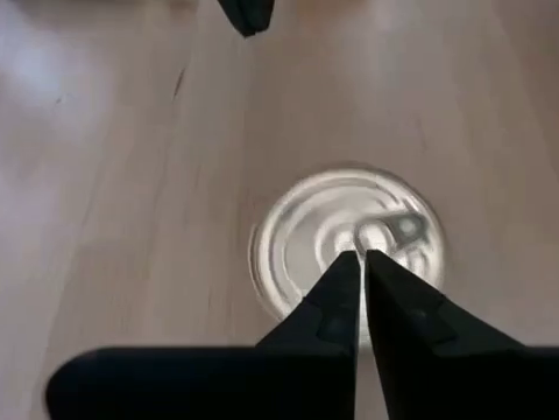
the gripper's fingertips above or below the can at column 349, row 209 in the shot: below
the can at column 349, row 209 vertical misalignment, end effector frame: down 2.1 cm
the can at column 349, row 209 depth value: 21.9 cm
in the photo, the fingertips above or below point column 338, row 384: above
